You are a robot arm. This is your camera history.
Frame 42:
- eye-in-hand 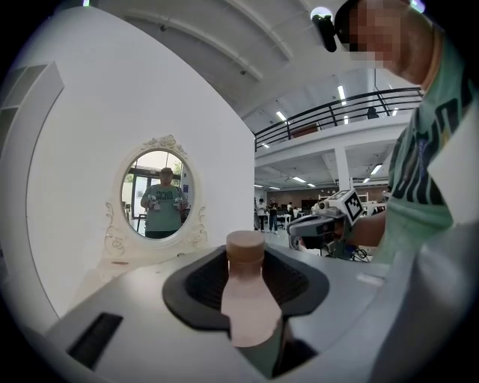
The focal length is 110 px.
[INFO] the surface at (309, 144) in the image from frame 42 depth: 7.6 feet
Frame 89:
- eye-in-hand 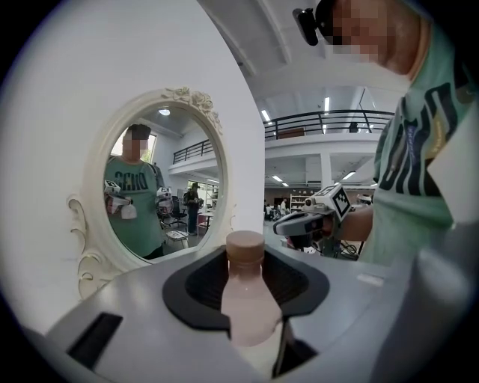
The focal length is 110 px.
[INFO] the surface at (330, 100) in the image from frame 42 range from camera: 9.7 feet
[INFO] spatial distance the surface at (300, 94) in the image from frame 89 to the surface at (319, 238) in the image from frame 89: 17.2 feet
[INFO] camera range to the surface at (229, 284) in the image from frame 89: 0.3 feet
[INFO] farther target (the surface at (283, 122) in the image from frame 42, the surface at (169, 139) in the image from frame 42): the surface at (283, 122) in the image from frame 42
